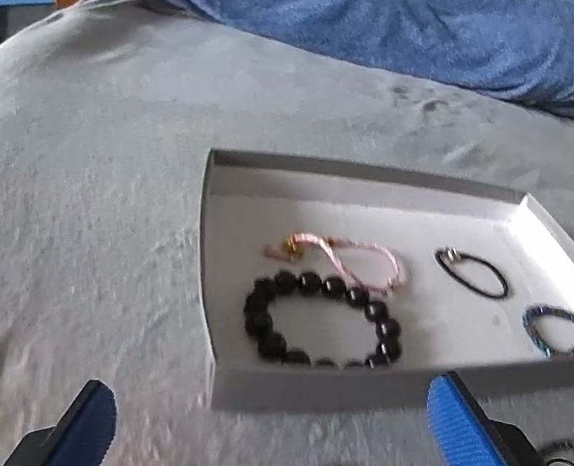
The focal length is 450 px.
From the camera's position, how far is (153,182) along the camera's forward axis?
0.33 meters

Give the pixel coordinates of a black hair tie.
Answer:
[471,273]

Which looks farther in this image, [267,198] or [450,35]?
[450,35]

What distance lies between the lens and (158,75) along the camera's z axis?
0.53 meters

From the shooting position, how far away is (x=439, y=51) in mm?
904

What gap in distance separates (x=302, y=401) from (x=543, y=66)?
1.01 metres

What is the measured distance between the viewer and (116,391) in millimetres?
184

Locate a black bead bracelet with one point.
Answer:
[320, 318]

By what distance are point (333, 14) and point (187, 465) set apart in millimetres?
920

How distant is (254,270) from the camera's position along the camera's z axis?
0.884ft

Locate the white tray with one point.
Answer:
[420,391]

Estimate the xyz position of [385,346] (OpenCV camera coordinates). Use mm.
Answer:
(52, 58, 226)

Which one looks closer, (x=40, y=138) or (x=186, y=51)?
(x=40, y=138)

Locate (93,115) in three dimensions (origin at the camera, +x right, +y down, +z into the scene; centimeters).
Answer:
(-18.8, -11.7, 40.1)

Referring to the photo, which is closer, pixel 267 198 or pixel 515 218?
pixel 267 198

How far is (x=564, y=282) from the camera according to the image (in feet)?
1.06

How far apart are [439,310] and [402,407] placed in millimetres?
86

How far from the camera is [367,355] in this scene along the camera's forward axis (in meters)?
0.22

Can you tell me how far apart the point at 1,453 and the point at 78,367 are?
0.06 metres

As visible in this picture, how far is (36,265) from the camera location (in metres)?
0.23

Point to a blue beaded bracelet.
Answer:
[558, 330]

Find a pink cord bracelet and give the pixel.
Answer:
(346,260)
